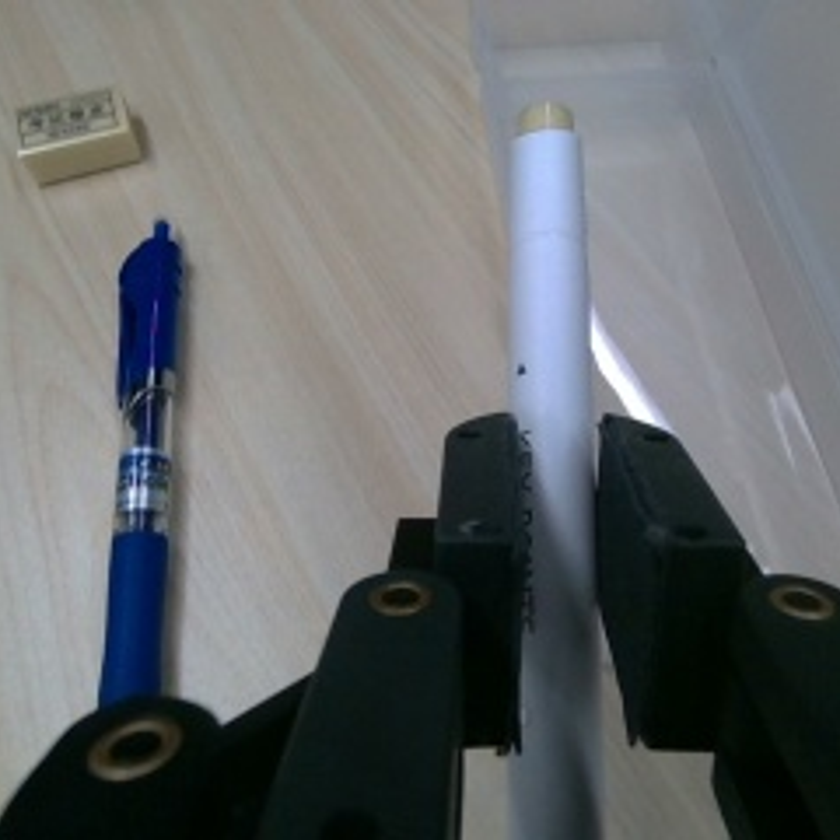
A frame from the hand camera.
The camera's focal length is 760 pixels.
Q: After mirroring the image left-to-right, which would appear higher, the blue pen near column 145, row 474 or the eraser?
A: the eraser
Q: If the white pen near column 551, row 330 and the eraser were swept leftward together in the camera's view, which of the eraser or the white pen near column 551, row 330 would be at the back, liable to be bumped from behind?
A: the white pen
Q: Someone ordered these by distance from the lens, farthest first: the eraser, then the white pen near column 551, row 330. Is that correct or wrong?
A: correct
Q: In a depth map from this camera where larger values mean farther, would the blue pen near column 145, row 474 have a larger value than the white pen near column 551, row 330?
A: yes
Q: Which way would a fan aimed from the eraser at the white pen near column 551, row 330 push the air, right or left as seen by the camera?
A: right
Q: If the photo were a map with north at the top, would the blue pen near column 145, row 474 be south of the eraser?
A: yes
